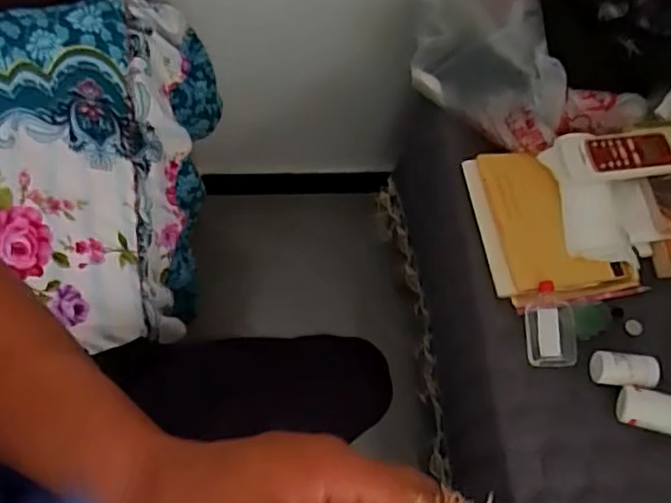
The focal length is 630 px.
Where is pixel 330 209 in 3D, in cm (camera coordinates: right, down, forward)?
(-1.0, -9.0, 134.3)

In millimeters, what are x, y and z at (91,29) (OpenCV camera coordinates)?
(-279, -253, 728)

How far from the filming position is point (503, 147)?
763 mm

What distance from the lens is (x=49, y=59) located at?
719mm

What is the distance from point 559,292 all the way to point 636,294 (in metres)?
0.09

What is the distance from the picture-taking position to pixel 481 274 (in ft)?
2.45

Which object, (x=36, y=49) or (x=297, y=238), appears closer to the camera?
(x=36, y=49)

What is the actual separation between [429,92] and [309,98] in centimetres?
37.4

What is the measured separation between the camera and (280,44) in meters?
1.01

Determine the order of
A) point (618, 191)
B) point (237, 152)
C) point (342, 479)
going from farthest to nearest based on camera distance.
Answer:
point (237, 152)
point (618, 191)
point (342, 479)

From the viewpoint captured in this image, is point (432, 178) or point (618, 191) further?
point (432, 178)

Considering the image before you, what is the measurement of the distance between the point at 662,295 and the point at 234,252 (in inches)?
33.26

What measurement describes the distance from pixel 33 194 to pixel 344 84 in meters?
0.56

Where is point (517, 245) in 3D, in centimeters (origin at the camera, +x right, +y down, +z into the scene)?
(20.8, -0.7, 71.6)

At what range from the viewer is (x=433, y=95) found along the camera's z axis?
0.79 meters

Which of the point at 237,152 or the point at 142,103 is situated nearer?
the point at 142,103

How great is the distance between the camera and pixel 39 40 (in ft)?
2.36

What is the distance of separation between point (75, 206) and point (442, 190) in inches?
18.74

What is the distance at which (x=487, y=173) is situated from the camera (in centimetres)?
75.0

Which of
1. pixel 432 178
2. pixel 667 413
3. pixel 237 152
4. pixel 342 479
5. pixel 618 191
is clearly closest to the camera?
pixel 342 479

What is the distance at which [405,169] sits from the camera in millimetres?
969

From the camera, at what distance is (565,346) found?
66.7 centimetres

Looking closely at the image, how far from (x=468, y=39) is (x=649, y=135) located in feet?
0.79
